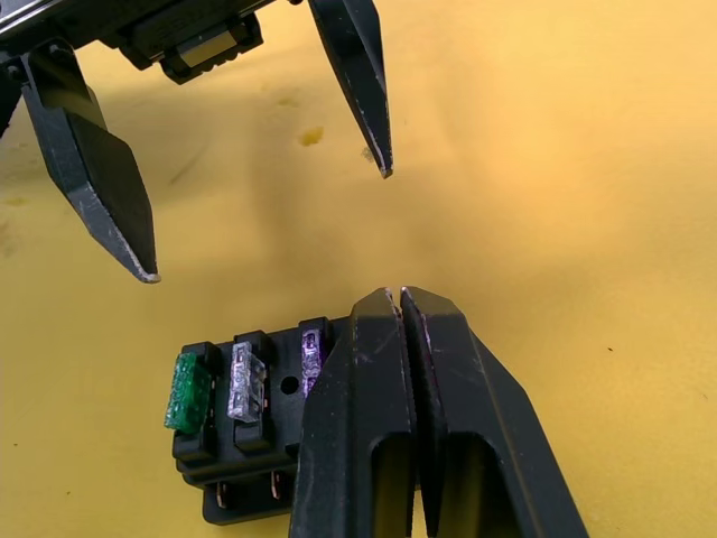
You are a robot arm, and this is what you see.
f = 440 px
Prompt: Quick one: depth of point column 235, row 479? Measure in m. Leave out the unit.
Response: 0.118

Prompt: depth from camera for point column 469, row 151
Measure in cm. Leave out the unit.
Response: 18.1

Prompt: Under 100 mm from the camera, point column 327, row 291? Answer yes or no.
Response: No.

